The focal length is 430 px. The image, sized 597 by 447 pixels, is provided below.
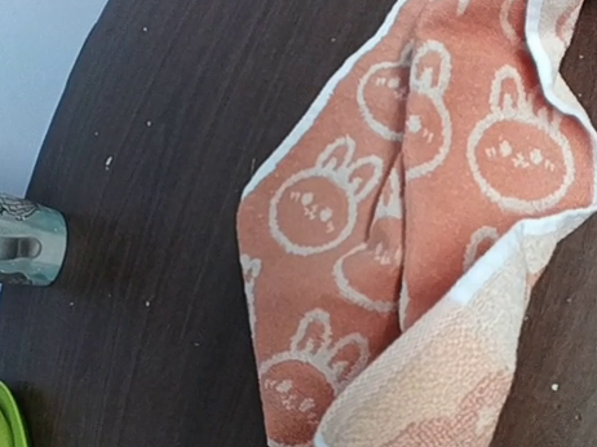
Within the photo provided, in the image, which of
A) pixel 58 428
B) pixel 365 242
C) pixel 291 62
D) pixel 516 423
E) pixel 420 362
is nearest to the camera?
pixel 420 362

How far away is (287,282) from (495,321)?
0.369 feet

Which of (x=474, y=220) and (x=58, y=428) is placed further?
(x=58, y=428)

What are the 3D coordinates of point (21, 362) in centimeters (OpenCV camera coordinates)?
(-29.8, 14.0, 38.3)

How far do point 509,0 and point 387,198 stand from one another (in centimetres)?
11.7

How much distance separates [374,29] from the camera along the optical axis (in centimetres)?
23.9

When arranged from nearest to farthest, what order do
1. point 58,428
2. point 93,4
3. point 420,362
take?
point 420,362 → point 58,428 → point 93,4

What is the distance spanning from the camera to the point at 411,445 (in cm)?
9.9

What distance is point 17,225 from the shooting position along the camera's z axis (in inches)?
12.56

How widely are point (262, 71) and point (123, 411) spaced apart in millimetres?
258

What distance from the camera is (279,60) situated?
0.272 m

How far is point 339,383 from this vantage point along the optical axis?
181mm

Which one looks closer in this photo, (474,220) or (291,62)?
(474,220)

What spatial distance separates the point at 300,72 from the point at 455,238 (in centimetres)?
14.8

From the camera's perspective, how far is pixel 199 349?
251mm

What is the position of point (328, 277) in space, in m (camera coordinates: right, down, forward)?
(0.014, 0.025, 0.202)

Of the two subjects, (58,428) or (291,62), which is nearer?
(291,62)

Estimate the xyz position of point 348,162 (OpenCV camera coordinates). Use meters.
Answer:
(0.025, -0.032, 0.221)

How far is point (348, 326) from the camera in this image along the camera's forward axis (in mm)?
189

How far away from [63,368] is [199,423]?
0.175 metres

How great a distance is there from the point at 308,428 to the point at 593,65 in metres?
0.218

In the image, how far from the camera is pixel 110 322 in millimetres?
305

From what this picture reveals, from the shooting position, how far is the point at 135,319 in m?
0.290
